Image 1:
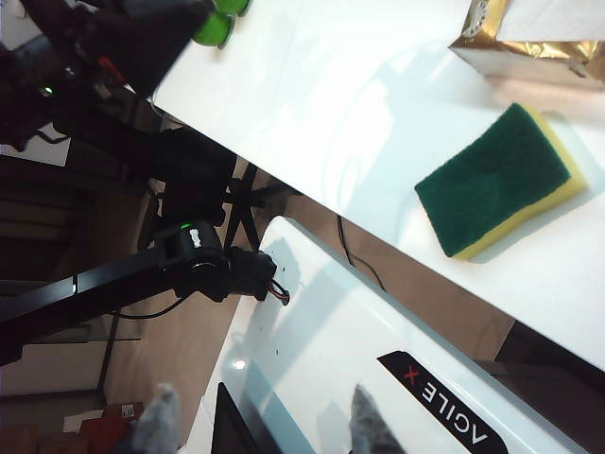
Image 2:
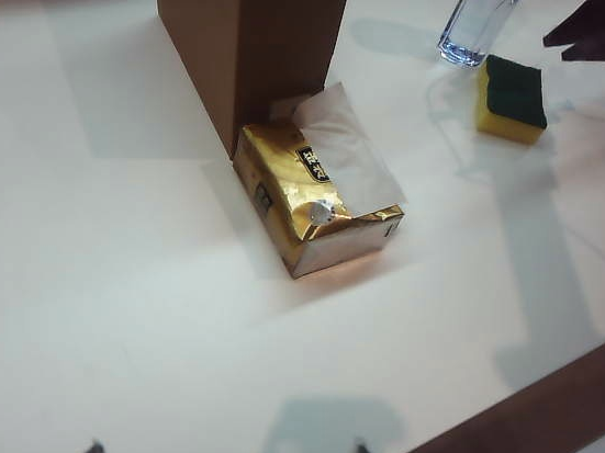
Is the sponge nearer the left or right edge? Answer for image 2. Right.
